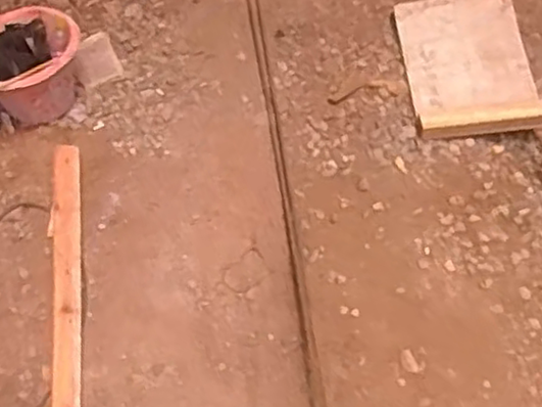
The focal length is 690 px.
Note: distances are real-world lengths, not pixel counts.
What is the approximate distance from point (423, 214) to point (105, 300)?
82.7 centimetres

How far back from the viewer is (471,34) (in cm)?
206.7

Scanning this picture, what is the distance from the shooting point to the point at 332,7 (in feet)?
7.125

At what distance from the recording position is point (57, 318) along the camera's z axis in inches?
59.40

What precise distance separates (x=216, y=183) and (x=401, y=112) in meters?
0.571

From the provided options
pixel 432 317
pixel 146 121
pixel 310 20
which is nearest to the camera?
pixel 432 317

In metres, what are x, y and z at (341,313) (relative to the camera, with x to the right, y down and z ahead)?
(0.159, 0.257, 1.670)

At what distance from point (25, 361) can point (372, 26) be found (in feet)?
4.573

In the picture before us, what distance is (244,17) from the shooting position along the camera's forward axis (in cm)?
214.2

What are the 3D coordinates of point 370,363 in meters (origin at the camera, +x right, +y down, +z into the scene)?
(0.216, 0.359, 1.616)

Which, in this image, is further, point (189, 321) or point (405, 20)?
point (405, 20)

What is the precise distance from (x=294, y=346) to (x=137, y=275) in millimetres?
396

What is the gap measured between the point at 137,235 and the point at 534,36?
1.347m

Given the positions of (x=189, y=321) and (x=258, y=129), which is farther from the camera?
(x=258, y=129)

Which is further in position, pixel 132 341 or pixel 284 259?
pixel 284 259

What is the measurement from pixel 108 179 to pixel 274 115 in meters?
0.500

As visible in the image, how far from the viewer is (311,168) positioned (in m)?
1.878

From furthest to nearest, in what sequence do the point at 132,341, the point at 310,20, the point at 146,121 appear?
the point at 310,20 > the point at 146,121 > the point at 132,341

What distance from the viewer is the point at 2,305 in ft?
4.959

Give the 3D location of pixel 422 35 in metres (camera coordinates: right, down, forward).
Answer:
(0.424, -0.483, 2.116)

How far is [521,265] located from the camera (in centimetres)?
179.5

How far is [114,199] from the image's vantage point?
1.708 metres

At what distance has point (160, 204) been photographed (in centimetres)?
172.9
